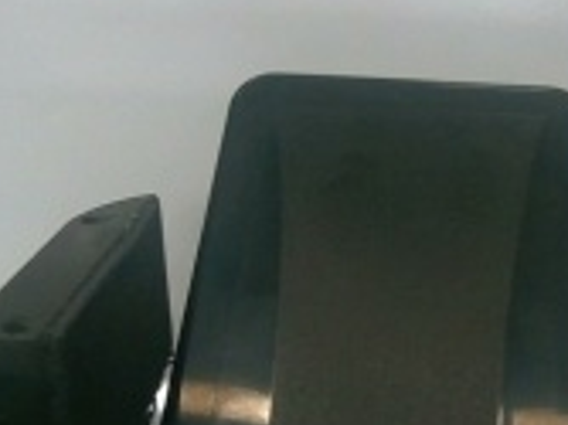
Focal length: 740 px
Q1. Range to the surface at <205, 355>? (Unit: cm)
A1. 8.2

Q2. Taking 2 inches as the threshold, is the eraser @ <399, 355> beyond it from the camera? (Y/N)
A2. Y

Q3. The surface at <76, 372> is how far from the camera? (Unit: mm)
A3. 71

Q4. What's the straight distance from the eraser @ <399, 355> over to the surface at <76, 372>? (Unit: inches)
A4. 1.4

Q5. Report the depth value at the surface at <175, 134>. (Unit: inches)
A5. 6.1

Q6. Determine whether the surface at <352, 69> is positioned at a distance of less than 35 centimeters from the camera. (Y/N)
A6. Y

